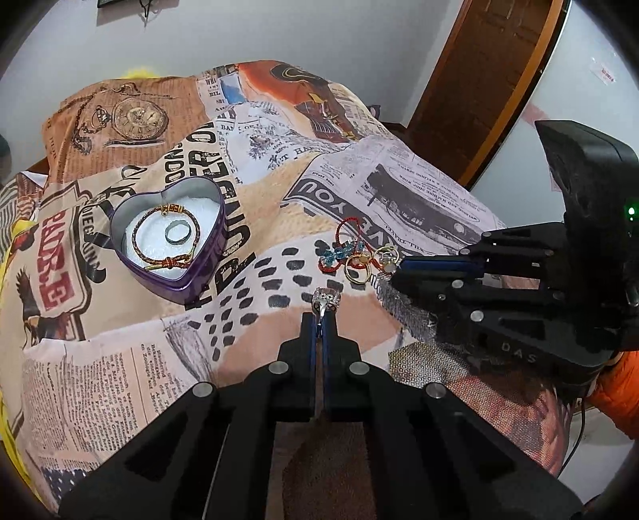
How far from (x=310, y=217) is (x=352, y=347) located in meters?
0.110

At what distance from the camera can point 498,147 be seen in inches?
33.83

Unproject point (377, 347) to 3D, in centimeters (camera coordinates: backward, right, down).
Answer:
(-12.5, 3.1, 4.9)

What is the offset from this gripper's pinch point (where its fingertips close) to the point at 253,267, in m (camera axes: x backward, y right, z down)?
(-0.023, -0.043, -0.028)

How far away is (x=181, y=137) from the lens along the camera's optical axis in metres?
0.371

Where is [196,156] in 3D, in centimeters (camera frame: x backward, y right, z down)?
(-23.8, -14.2, -11.6)

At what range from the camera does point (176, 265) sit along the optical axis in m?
0.144

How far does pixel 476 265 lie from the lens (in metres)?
0.132

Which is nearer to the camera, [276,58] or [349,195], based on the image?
[349,195]

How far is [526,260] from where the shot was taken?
114 millimetres

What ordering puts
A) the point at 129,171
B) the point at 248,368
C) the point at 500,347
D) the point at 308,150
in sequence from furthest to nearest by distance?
the point at 129,171
the point at 308,150
the point at 248,368
the point at 500,347

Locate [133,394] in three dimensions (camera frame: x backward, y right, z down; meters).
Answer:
(-0.104, -0.119, 0.087)

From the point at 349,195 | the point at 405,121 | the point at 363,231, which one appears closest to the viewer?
the point at 363,231

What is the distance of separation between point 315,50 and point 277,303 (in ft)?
5.141

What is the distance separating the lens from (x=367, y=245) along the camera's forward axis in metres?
0.179

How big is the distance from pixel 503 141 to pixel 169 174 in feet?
4.221

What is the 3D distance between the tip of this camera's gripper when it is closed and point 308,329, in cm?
3.0

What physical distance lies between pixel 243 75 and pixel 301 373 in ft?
2.357

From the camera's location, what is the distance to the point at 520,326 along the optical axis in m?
0.082

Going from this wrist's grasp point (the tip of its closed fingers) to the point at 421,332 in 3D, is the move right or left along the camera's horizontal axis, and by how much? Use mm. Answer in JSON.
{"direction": "right", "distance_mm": 60}

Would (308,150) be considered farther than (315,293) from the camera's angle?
Yes

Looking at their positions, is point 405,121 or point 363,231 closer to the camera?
point 363,231

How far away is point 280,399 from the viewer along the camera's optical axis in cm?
6.7

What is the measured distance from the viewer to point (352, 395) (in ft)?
0.228

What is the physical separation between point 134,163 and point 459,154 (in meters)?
1.968

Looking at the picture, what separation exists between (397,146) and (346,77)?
4.768 ft

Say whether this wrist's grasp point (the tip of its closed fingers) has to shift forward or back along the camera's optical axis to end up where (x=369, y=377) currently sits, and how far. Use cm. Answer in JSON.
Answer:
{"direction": "back", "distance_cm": 5.7}
